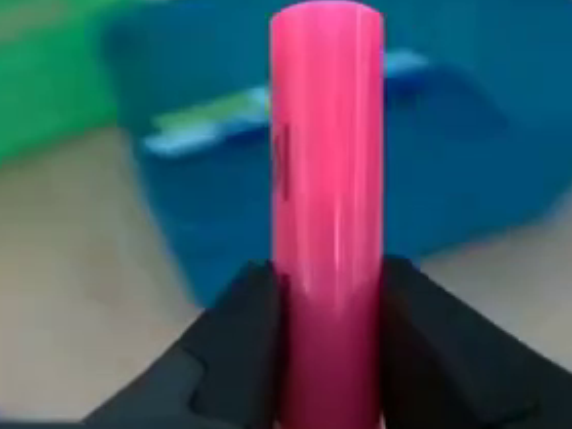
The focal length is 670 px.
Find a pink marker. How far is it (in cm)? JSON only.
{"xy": [327, 33], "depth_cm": 9.8}
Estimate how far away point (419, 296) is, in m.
0.089
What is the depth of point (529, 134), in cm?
21.5
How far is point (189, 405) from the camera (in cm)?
6.2
